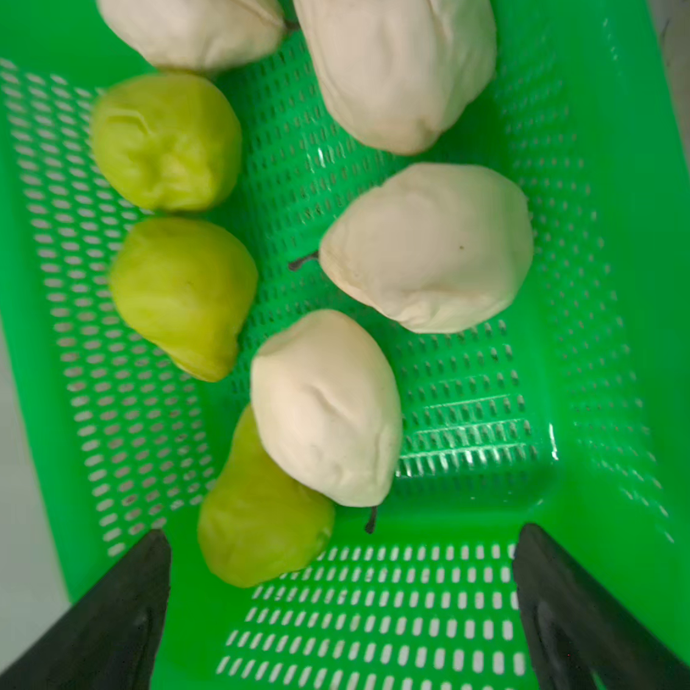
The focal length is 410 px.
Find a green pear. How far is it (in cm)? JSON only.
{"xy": [181, 269], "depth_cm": 19.6}
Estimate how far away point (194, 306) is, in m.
0.197
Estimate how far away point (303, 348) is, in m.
0.173
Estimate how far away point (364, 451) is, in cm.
16.7
